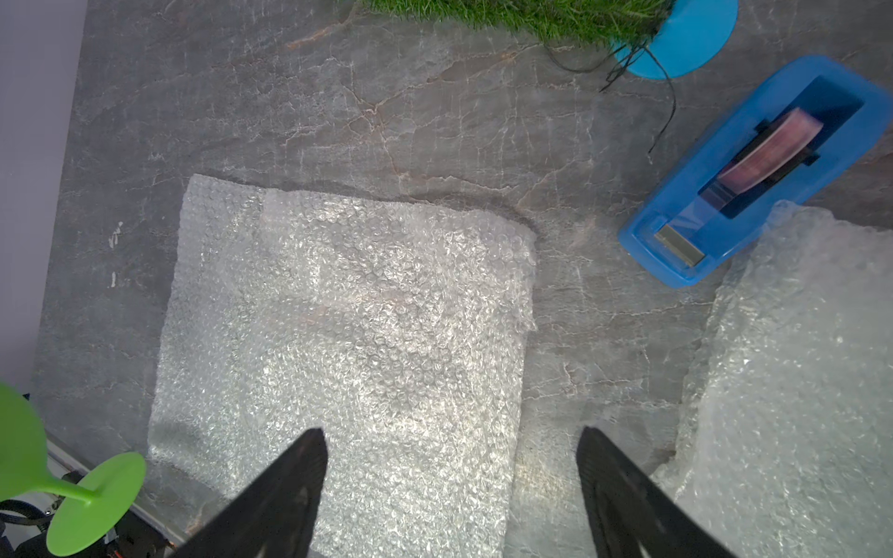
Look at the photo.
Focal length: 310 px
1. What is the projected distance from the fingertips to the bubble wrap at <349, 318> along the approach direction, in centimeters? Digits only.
17.6
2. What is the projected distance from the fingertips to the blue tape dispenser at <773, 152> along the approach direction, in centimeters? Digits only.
9.7
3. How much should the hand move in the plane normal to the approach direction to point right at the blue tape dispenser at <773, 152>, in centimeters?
15.5 to the right, then 6.9 up
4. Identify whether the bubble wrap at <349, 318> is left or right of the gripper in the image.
left
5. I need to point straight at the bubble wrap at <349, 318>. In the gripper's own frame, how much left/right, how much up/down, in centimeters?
9.4 to the left, then 7.7 down
